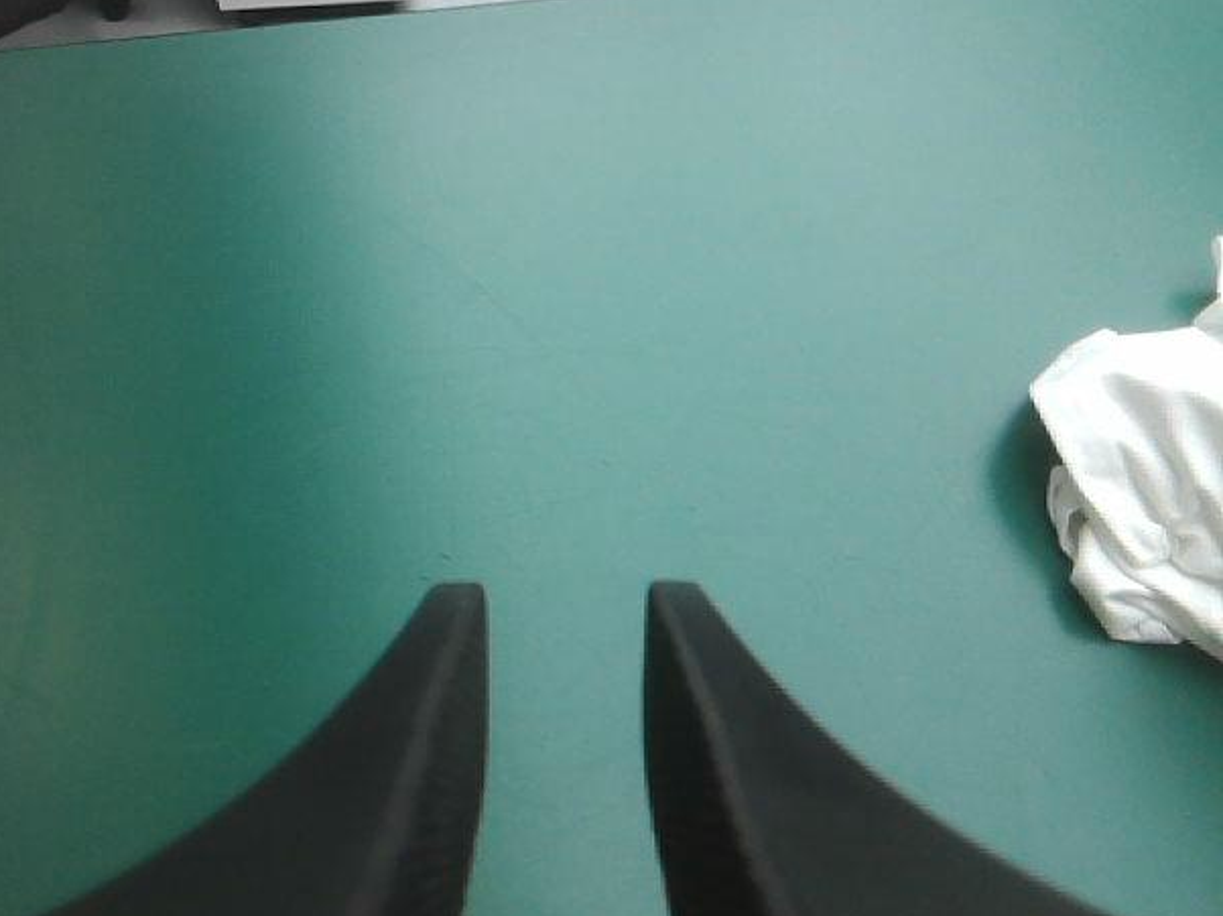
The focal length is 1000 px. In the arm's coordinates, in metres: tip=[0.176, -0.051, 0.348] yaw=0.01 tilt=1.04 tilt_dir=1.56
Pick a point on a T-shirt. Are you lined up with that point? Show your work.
T-shirt: pixel (1142, 480)
Spot straight below the gripper: below the picture
Error right in the picture: about 0.254 m
Error up in the picture: about 0.187 m
Picture right, in the arm's axes = (cos(yaw), sin(yaw)) = (cos(0.01), sin(0.01)) = (1.000, 0.010)
Picture up, in the arm's axes = (-sin(yaw), cos(yaw)) = (-0.010, 1.000)
Move = error right * picture right + error up * picture up = 0.254 * (1.000, 0.010) + 0.187 * (-0.010, 1.000) = (0.252, 0.190) m
Target = tip + move = (0.176, -0.051) + (0.252, 0.190) = (0.428, 0.139) m
Distance to move = sqrt(0.252^2 + 0.190^2) = 0.316 m
Lined up (within 0.02 m)? 0.316 >= 0.02, so no
